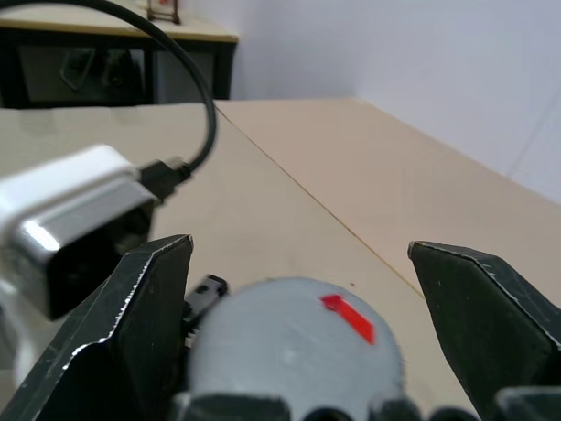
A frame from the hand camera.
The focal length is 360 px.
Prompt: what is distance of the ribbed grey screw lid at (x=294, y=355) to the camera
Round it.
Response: The camera sees the ribbed grey screw lid at (x=294, y=355) at a depth of 8 cm.

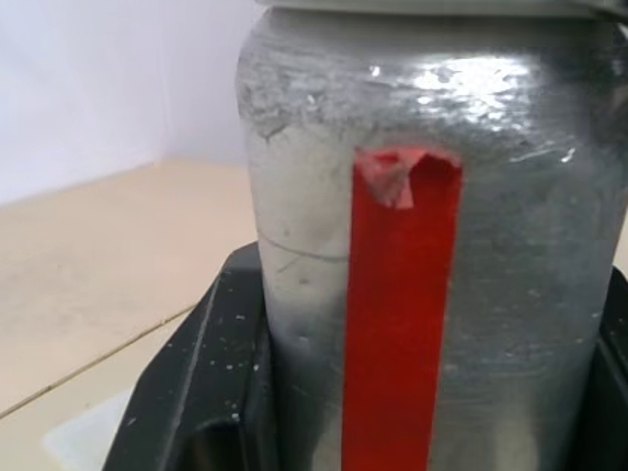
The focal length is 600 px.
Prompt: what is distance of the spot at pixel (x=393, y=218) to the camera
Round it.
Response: The camera sees the spot at pixel (x=393, y=218) at a depth of 5 cm.

